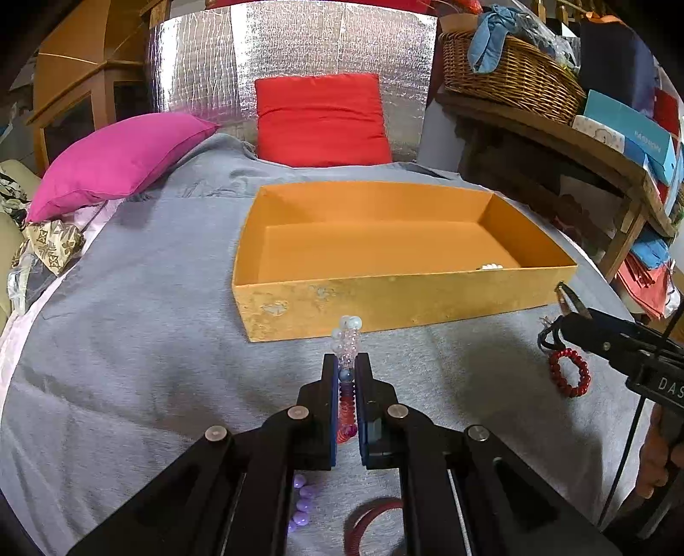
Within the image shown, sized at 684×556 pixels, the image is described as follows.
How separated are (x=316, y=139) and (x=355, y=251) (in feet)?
1.69

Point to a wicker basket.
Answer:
(509,73)

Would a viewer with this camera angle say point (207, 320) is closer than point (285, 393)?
No

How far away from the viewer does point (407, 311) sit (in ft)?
0.69

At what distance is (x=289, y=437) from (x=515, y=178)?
1.06 metres

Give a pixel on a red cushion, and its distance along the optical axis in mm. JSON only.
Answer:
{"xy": [321, 120], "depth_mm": 645}

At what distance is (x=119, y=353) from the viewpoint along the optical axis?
0.598 feet

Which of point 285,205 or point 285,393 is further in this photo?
point 285,205

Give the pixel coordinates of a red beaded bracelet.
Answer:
[571,372]

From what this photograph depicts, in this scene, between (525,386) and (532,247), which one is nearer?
(525,386)

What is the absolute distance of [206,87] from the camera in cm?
58.3

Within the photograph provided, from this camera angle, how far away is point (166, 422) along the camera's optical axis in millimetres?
148

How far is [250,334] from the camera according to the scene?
19.8 centimetres

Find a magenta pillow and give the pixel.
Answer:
(116, 161)

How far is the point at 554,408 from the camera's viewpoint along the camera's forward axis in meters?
0.16

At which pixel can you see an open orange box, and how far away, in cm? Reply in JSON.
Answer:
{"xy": [385, 257], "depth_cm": 29.9}

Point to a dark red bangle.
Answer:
[372,518]

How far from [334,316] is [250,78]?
2.894ft

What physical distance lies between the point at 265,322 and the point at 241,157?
48.7cm

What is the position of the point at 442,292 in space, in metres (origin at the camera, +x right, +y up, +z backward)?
(0.080, 0.001, -0.199)

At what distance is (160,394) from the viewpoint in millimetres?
164

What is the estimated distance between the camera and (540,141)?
43.0 cm

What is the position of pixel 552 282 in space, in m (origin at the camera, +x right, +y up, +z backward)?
(0.231, 0.012, -0.220)
